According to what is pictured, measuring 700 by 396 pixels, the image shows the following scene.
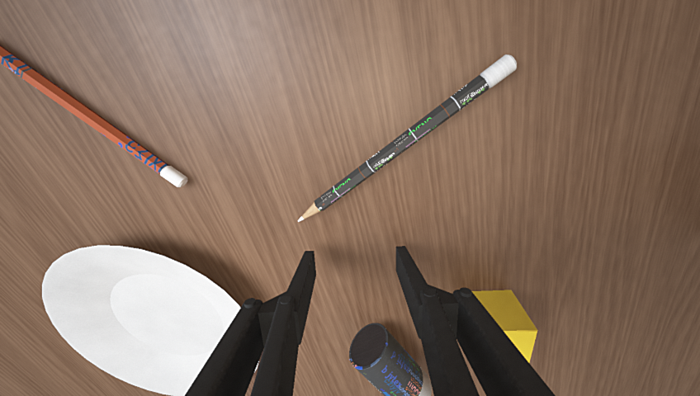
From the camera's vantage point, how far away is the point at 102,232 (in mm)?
178

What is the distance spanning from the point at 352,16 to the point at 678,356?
315 millimetres

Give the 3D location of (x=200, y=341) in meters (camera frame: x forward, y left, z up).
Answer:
(0.214, 0.124, -0.118)

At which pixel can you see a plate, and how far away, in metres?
(137,314), 0.206 metres

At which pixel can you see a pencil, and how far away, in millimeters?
(416, 132), 127 millimeters

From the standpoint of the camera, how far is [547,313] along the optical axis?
0.589ft

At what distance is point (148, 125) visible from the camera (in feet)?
0.472

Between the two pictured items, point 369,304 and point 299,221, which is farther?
point 369,304

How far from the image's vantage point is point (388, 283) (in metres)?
0.179

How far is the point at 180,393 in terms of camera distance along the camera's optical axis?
22.5cm

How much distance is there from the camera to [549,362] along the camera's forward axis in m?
0.200

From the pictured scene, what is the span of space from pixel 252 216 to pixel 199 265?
0.061 meters

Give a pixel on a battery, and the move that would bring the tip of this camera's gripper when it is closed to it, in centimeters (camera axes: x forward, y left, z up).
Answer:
(387, 363), offset (1.0, -2.1, -6.9)

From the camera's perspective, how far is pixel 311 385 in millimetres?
236

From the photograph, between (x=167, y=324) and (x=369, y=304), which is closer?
(x=369, y=304)

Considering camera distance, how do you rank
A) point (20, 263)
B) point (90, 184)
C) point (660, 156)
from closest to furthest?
point (660, 156) → point (90, 184) → point (20, 263)

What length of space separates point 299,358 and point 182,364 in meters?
0.101

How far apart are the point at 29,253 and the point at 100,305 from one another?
6.2cm

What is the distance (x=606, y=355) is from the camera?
192mm

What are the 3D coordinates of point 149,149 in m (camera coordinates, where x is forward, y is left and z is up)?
(0.150, 0.116, 0.028)
